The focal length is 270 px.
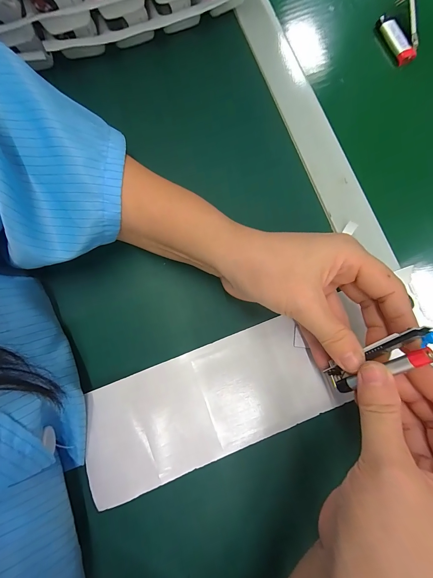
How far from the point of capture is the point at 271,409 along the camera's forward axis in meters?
0.211

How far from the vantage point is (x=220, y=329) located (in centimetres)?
22.3

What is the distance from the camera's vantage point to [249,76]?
348 millimetres

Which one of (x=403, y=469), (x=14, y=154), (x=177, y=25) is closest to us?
(x=403, y=469)

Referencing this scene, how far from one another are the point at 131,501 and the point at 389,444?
0.176 meters

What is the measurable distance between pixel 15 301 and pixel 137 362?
0.093 m

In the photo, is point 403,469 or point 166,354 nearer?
point 403,469

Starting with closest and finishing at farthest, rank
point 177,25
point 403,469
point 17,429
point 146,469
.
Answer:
1. point 403,469
2. point 17,429
3. point 146,469
4. point 177,25

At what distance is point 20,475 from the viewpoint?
147 mm

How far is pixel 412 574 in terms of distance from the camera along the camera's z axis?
0.108 m

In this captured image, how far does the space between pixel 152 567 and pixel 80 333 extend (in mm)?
176

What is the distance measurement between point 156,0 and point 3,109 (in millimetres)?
180

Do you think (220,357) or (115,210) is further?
(220,357)

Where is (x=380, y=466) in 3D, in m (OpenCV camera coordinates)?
(0.077, 0.083, 0.128)

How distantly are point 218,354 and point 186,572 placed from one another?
151 mm

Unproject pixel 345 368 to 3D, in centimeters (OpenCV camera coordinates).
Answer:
(7.8, 4.8, 16.6)

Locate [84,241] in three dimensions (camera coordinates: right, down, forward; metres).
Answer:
(-0.090, -0.032, 0.186)

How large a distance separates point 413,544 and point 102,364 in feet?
0.675

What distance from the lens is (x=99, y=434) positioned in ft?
0.672

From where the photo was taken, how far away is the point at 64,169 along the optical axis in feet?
0.573

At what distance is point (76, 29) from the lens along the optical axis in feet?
0.791

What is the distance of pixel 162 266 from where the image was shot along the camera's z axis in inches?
9.23

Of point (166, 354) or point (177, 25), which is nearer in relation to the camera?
point (166, 354)
